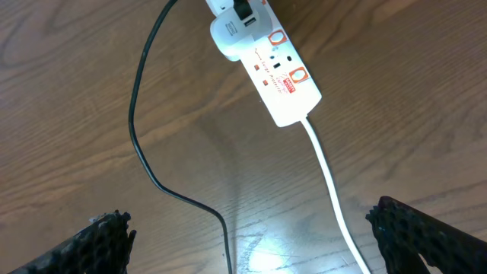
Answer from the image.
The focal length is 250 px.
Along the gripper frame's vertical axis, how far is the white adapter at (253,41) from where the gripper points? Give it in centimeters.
It's 5.3 cm up.
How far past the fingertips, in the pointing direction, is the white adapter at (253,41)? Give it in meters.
Around 0.223 m forward.
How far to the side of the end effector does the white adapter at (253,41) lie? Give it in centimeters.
It comes to 1.2 cm right.
